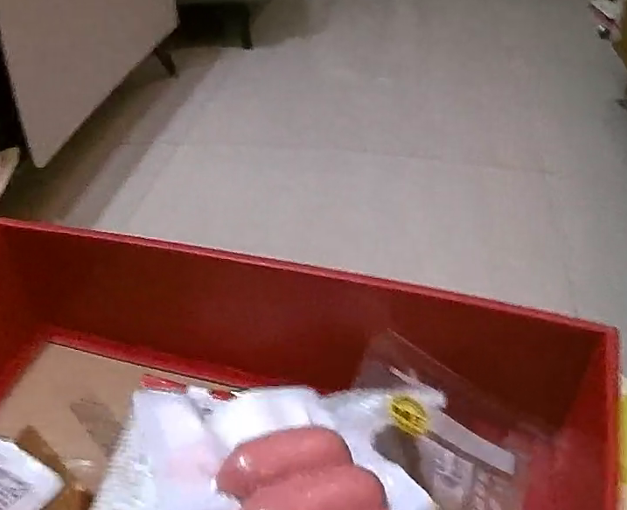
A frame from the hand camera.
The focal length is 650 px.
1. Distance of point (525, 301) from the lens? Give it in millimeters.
742 millimeters or so.
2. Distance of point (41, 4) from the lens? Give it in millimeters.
750 millimeters or so.
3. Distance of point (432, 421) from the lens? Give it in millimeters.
228 millimeters or so.
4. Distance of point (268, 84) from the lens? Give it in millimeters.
1240 millimeters or so.
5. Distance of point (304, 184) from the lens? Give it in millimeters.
946 millimeters or so.
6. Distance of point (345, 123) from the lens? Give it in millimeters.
1095 millimeters or so.
